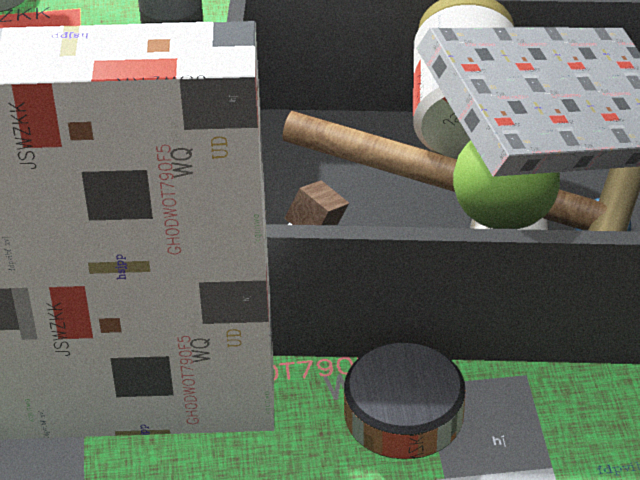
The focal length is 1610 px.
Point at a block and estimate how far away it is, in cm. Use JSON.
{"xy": [316, 206], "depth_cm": 117.5}
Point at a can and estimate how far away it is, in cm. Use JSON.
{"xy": [404, 400], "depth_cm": 111.1}
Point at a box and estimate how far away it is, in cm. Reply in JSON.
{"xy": [541, 95], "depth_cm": 115.3}
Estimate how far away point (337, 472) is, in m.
1.11
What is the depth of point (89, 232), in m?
1.00
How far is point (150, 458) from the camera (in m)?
1.12
